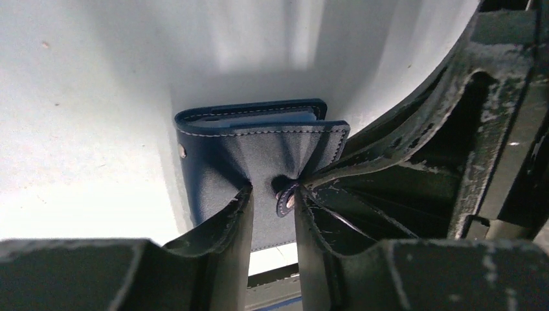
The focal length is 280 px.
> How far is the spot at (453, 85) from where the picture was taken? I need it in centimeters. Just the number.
6.0
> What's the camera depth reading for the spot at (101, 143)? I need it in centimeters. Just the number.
12.2
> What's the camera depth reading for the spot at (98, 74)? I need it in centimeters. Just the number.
10.3
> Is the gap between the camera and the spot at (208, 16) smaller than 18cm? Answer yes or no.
Yes
